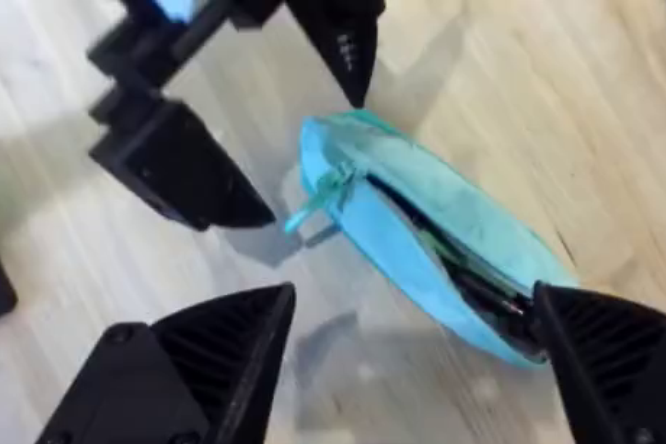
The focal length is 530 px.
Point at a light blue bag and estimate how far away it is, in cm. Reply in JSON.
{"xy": [427, 226], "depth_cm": 33.9}
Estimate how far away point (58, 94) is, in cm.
40.7
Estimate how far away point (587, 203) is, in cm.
41.7
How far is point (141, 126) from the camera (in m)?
0.236
